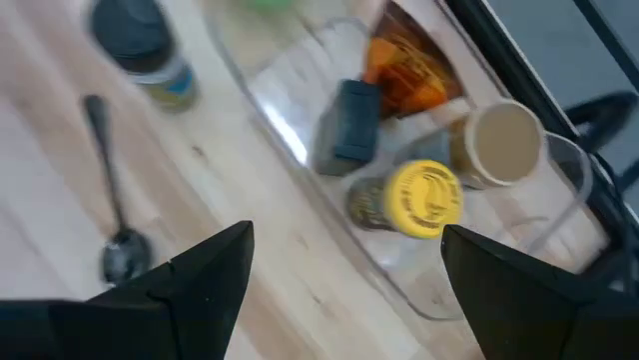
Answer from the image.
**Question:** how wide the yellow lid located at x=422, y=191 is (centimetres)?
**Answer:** 5.0cm.

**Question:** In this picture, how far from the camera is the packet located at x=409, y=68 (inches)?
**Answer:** 9.6in.

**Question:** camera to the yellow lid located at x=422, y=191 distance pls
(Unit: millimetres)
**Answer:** 197mm.

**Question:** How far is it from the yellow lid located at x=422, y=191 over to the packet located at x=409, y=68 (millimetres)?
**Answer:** 102mm.

